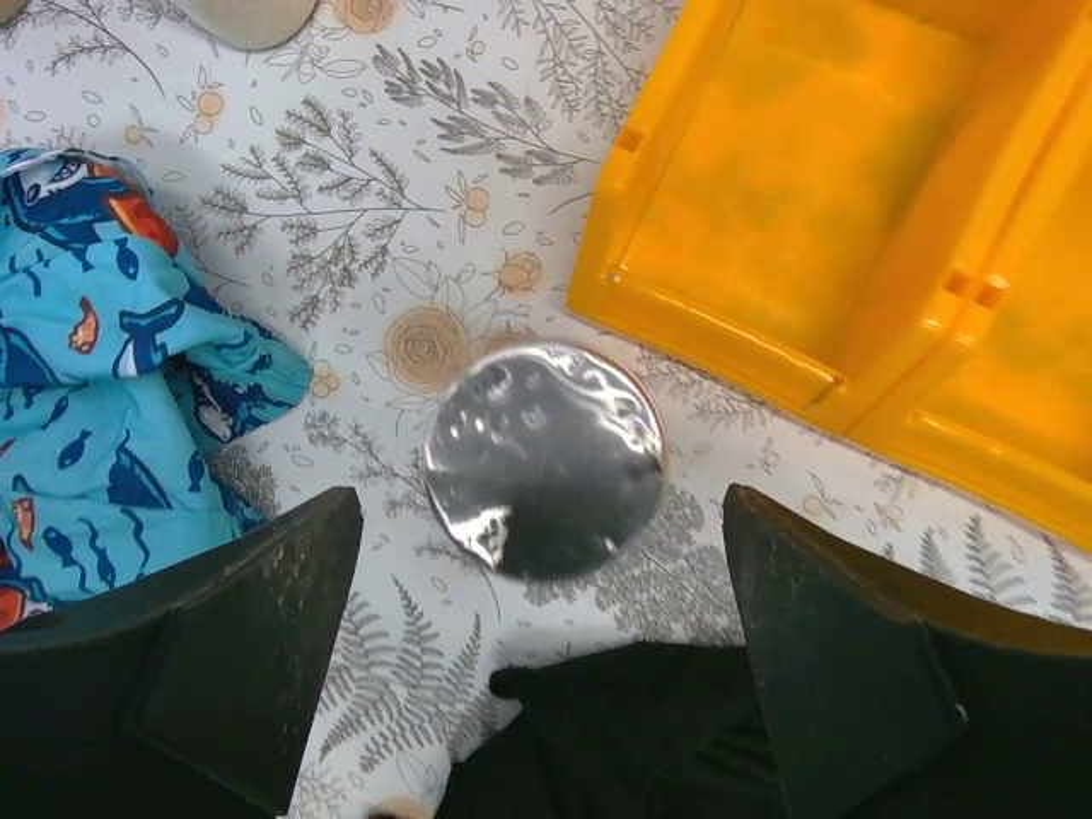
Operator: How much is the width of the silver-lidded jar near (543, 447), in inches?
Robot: 2.1
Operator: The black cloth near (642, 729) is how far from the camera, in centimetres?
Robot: 26.3
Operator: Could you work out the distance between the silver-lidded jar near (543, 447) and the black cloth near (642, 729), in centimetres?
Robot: 16.5
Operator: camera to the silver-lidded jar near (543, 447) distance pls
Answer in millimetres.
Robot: 152
